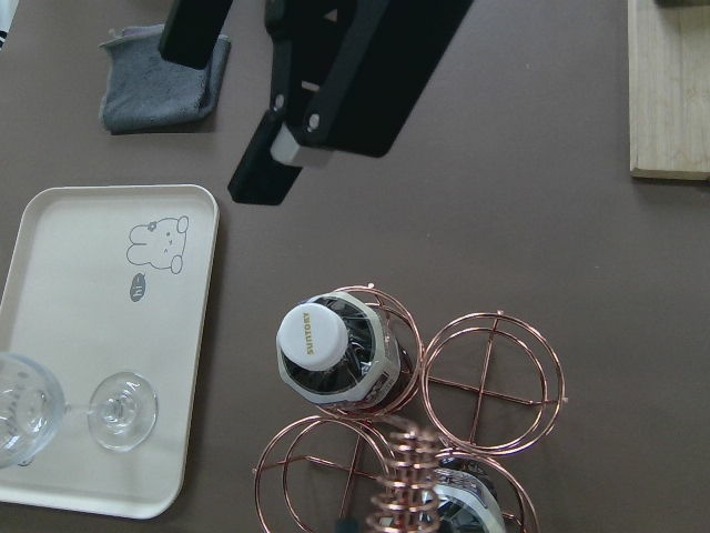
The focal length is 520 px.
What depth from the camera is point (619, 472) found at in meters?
0.392

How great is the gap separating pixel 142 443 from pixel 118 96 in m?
0.365

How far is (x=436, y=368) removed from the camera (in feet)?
1.433

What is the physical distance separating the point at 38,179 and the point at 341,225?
13.72 inches

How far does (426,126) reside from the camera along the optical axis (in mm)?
496

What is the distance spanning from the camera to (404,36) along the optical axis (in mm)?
128

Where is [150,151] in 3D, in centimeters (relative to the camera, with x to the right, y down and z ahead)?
(-21.8, -12.5, 54.7)

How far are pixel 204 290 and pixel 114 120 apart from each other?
8.77 inches

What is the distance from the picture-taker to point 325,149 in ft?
0.491

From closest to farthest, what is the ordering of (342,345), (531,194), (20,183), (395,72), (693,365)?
(395,72)
(342,345)
(693,365)
(531,194)
(20,183)

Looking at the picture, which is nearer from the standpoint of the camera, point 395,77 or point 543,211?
point 395,77

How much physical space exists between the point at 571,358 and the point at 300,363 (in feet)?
0.798

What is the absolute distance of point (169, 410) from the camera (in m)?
0.468

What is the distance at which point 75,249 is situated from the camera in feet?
1.739

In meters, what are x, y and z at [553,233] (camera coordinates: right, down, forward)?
(0.171, -0.031, 0.448)

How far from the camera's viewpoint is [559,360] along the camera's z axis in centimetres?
42.0

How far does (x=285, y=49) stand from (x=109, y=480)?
446 mm

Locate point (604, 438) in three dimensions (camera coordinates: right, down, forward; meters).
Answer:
(0.193, 0.131, 0.400)

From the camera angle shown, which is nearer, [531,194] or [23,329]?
[531,194]

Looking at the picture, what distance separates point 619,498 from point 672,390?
0.303ft

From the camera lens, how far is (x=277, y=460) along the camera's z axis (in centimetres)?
44.1

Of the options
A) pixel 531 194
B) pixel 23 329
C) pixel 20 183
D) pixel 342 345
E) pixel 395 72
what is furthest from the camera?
pixel 20 183

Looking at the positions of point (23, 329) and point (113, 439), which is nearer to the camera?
point (113, 439)
